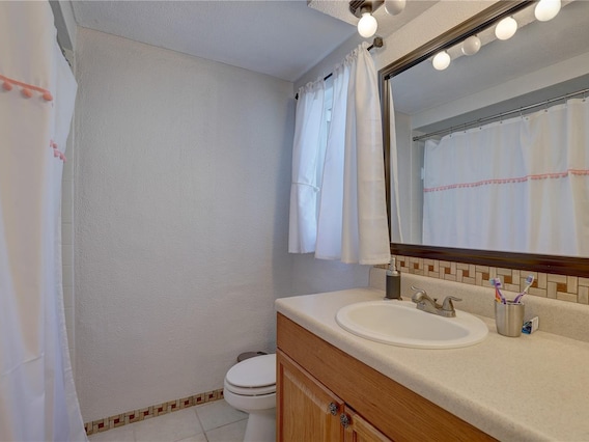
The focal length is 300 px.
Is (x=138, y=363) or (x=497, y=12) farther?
(x=138, y=363)

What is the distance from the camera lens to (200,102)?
6.51ft

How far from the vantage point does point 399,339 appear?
2.65 ft

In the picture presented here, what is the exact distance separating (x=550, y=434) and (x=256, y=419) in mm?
1371

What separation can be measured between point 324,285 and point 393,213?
70 cm

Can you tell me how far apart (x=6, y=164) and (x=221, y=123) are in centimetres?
133

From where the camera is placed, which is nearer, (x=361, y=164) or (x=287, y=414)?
(x=287, y=414)

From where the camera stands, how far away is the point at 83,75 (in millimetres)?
1706

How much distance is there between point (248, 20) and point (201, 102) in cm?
61

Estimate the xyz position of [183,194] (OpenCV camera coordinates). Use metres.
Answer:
(-0.71, -0.17, 1.94)

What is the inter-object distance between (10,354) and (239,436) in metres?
1.27

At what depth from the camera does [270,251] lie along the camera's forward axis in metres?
2.22

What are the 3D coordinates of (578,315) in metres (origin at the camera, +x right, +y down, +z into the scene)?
(0.79, 0.26, 0.79)

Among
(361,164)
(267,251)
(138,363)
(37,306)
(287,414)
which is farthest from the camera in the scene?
(267,251)

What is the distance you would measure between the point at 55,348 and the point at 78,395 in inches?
30.3

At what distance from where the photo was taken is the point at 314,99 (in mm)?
1906

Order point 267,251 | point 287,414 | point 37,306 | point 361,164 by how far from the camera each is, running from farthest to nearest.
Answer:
point 267,251, point 361,164, point 287,414, point 37,306

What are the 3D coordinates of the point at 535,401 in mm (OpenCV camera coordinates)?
(449, 335, 534)

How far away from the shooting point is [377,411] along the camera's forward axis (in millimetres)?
759

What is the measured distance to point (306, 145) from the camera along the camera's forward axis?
191 cm

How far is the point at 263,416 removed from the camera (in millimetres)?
1499

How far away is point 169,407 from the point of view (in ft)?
6.21

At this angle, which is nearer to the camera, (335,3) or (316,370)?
(316,370)
